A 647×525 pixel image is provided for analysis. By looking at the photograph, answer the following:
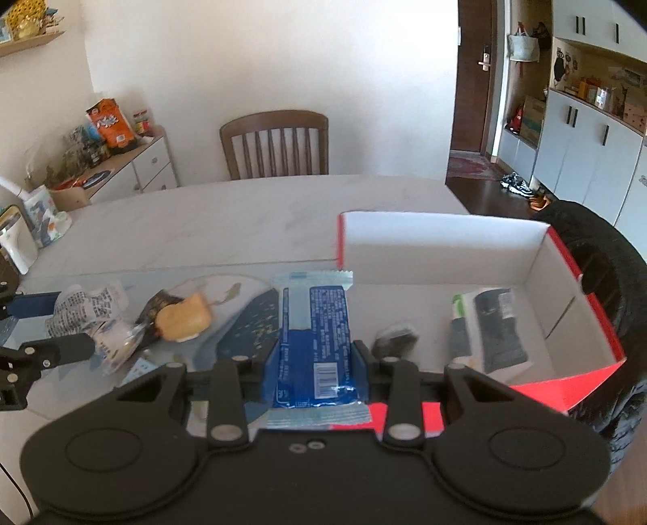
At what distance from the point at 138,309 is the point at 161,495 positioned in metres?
0.431

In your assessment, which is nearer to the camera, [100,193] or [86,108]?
[100,193]

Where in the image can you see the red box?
[603, 323]

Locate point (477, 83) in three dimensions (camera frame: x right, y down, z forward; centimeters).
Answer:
(157.7, -190.9, 221.3)

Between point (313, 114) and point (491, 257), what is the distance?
97.5 cm

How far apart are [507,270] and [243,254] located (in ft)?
1.308

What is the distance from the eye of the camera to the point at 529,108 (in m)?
1.797

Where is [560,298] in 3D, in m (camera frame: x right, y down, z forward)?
(0.291, 0.027, 0.274)

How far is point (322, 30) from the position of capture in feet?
2.869

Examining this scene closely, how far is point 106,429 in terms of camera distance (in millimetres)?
46

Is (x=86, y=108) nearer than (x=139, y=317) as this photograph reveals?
No

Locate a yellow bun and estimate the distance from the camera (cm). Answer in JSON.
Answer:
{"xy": [184, 321], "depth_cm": 32.3}

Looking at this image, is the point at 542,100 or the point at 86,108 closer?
the point at 86,108

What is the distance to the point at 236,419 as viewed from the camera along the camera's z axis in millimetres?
61

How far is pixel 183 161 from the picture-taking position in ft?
4.118

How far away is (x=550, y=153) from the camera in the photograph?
1.690 metres

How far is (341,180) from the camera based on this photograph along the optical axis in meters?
0.634

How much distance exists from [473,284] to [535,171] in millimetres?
2430

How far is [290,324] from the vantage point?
0.145 m

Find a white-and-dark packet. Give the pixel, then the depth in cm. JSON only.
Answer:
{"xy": [489, 327], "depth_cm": 27.3}

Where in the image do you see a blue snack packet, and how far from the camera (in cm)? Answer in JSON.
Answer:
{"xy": [316, 343], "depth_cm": 13.9}
